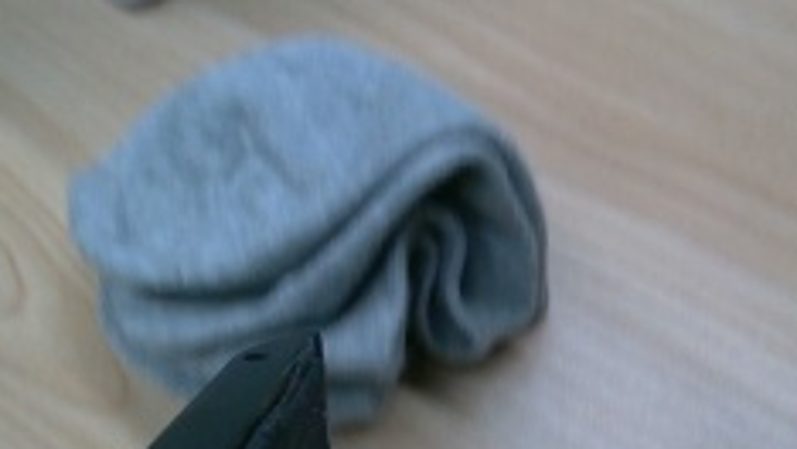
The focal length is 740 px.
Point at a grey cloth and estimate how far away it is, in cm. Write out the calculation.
Pixel: (308, 198)
Opposite edges: (108, 338), (500, 131)
Apparent size = sqrt((500 - 108)^2 + (338 - 131)^2) = 443 px
Actual size: about 8.0 cm
Depth = focal length * actual size / apparent size = 740 * 8.0 / 443 = 13.4 cm
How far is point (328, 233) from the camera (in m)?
0.12
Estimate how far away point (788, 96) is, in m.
0.20
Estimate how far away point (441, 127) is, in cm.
12.1
